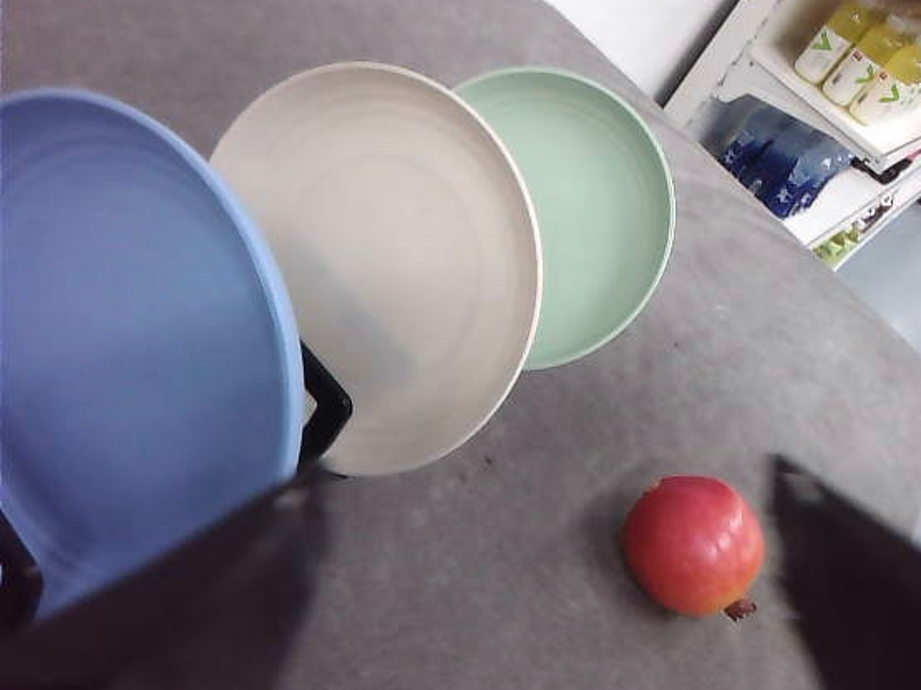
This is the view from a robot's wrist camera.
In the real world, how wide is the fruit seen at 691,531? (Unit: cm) 8 centimetres
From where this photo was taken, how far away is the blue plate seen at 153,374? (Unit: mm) 276 millimetres
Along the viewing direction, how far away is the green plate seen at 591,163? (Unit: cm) 51 centimetres
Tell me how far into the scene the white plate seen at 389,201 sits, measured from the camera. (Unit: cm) 39 centimetres
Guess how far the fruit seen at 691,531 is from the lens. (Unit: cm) 43 centimetres
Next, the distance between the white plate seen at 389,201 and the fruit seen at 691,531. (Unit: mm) 250 millimetres
